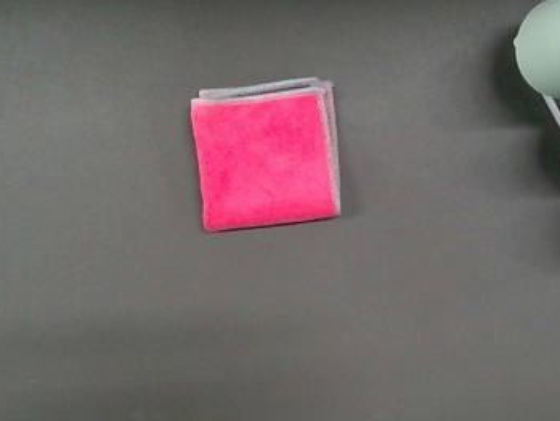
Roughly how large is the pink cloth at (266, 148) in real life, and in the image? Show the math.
Real size: about 12.3 cm
Edges: (259, 85), (275, 225)
Size in pixels = sqrt((275 - 259)^2 + (225 - 85)^2) = 141 px
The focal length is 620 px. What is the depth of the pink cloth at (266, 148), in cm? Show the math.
Depth = focal length * real size / size in pixels = 620 * 12.3 / 141 = 54.1 cm
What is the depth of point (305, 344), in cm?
58.1
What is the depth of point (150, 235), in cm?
57.1
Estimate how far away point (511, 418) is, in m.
0.585
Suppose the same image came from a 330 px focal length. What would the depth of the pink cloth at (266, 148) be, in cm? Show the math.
Depth = focal length * real size / size in pixels = 330 * 12.3 / 141 = 28.8 cm
